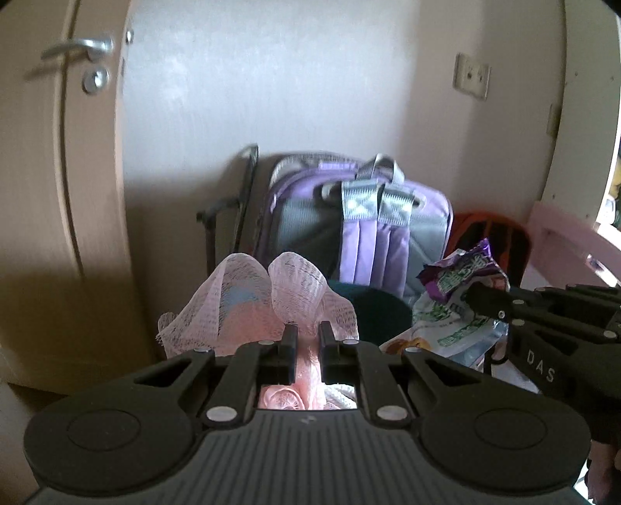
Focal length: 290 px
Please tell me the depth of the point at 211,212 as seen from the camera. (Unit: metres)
0.497 metres.
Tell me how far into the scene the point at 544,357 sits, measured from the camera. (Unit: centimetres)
7.6 centimetres.
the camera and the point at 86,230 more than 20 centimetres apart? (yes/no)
Yes.
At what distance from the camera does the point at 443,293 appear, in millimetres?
167 millimetres.
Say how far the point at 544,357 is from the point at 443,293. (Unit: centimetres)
9.2 centimetres.
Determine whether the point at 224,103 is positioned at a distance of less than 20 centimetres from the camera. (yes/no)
No.
